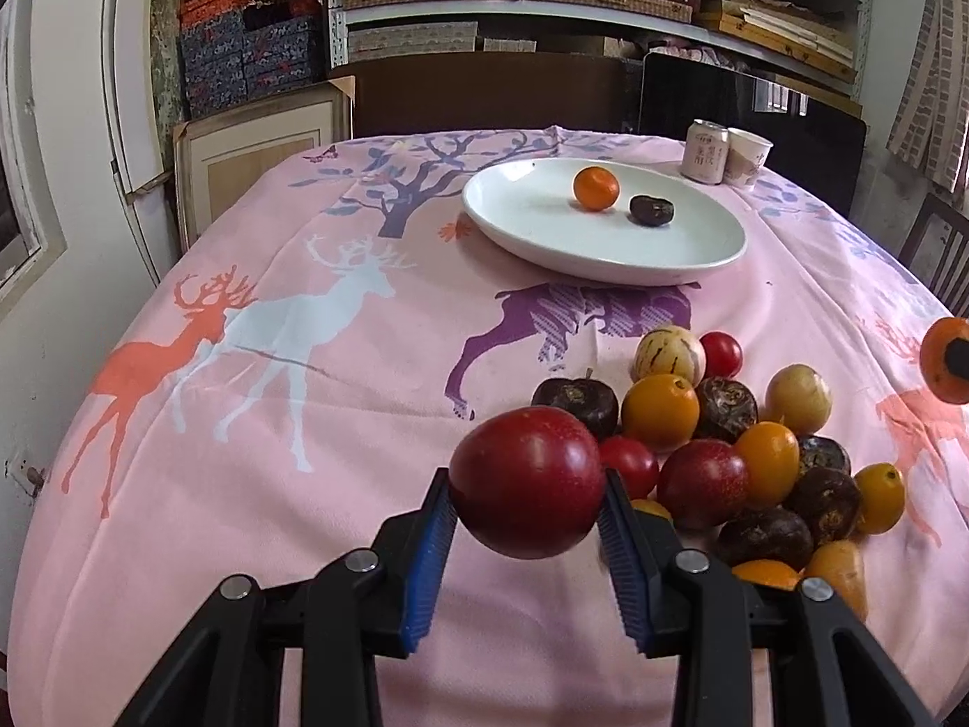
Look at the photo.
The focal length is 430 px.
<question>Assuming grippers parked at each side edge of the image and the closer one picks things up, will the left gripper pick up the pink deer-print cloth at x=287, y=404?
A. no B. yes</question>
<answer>B. yes</answer>
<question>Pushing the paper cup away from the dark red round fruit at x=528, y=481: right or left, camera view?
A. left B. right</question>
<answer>B. right</answer>
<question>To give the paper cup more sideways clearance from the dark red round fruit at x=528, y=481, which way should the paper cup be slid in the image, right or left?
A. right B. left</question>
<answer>A. right</answer>
